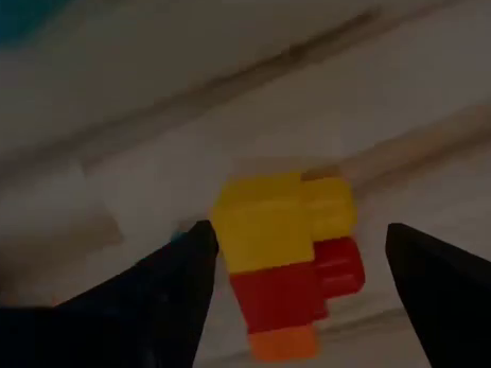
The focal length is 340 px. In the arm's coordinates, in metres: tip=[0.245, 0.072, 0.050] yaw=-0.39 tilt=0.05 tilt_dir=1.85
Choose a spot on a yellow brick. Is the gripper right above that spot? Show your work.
Yellow brick: at (328, 196)
Going straight down, the gripper lands at: (304, 218)
Gap right in the image ≈ 0.009 m
Gap up in the image ≈ 0.005 m
Image right, in the arm's axes = (cos(yaw), sin(yaw)) = (cos(-0.39), sin(-0.39)) = (0.925, -0.380)
Image up, in the arm's axes = (-sin(yaw), cos(yaw)) = (0.380, 0.925)
Move = gap right · image right + gap up · image up = 0.009 · (0.925, -0.380) + 0.005 · (0.380, 0.925) = (0.010, 0.001) m
New position = tip + move = (0.245, 0.072) + (0.010, 0.001) = (0.255, 0.073) m
Length of the move = √(0.010² + 0.001²) = 0.010 m
Lined up (within 0.02 m)? 0.010 < 0.02, so yes
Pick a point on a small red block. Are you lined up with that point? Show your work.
Small red block: at (278, 293)
Going straight down, the gripper lands at: (304, 218)
Gap right in the image ≈ -0.010 m
Gap up in the image ≈ -0.033 m
Image right, in the arm's axes = (cos(yaw), sin(yaw)) = (cos(-0.39), sin(-0.39)) = (0.925, -0.380)
Image up, in the arm's axes = (-sin(yaw), cos(yaw)) = (0.380, 0.925)
Move = gap right · image right + gap up · image up = -0.010 · (0.925, -0.380) + (-0.033) · (0.380, 0.925) = (-0.022, -0.027) m
New position = tip + move = (0.245, 0.072) + (-0.022, -0.027) = (0.223, 0.045) m
Length of the move = √((-0.022)² + (-0.027)²) = 0.035 m
Lined up (within 0.02 m)? 0.035 ≥ 0.02, so no
